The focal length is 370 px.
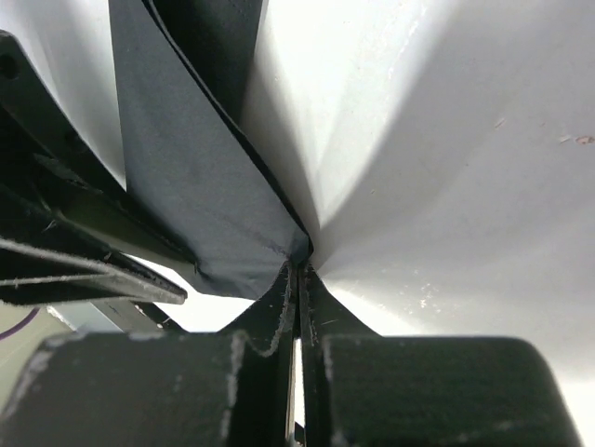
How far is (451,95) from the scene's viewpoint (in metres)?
0.08

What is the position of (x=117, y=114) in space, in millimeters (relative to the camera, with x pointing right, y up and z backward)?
(-83, 50, -163)

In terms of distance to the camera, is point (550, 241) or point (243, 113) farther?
point (243, 113)

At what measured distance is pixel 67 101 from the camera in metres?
0.18

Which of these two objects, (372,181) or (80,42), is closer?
(372,181)

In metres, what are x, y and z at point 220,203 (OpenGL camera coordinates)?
(-0.033, 0.009, -0.149)

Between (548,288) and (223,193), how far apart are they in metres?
0.11

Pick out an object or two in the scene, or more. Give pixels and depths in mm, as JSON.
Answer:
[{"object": "napkin", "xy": [194, 187], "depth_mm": 149}]

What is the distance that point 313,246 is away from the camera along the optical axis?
0.14 m

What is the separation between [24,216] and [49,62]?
0.279 feet

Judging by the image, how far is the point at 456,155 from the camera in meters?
0.09

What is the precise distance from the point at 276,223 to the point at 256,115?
0.04m

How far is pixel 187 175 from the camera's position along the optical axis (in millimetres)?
146

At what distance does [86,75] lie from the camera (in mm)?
158

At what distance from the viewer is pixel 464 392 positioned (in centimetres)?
3.1

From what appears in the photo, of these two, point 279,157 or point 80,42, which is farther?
point 80,42

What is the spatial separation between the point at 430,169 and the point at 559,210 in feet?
0.10

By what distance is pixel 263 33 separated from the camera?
0.10m
